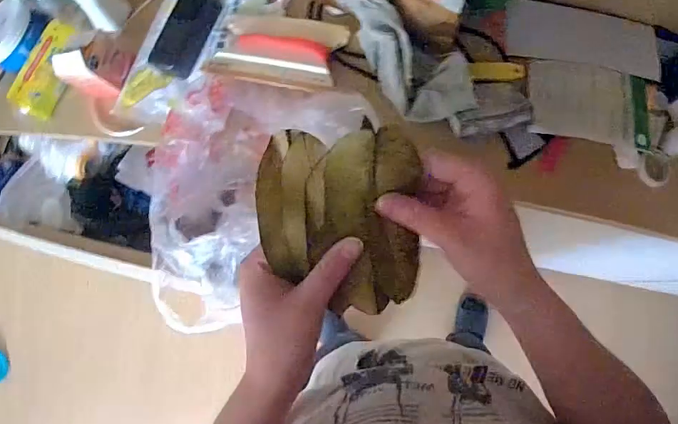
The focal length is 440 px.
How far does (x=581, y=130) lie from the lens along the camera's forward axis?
19.33 inches

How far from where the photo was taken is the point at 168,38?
22.75 inches

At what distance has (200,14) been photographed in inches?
23.00

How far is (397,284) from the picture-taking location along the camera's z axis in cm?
32.4

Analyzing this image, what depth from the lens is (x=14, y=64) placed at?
0.630 metres

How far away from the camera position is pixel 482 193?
0.309m

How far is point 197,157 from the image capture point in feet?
1.731

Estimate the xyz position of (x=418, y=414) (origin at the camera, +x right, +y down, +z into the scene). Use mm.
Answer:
(62, 162, 323)

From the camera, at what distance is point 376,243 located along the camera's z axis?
0.316 metres

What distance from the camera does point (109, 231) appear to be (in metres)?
0.718
